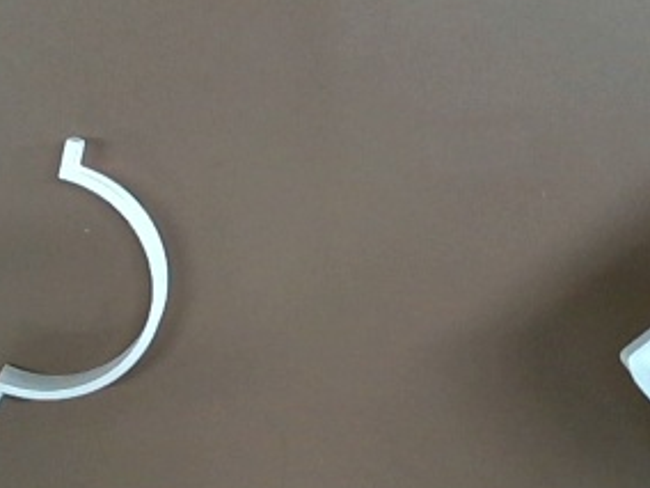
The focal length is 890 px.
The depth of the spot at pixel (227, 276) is 60 cm.
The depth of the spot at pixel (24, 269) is 60 cm.
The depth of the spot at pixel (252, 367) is 62 cm.
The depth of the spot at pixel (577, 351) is 63 cm.
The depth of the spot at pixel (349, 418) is 63 cm.
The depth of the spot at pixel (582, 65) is 59 cm.
